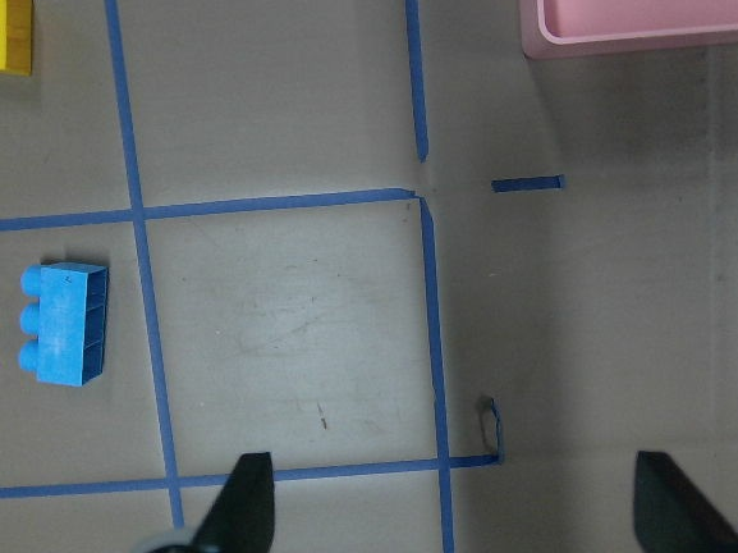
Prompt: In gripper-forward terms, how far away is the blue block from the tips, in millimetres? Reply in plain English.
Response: 310 mm more.

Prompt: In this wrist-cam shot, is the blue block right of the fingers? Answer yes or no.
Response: No

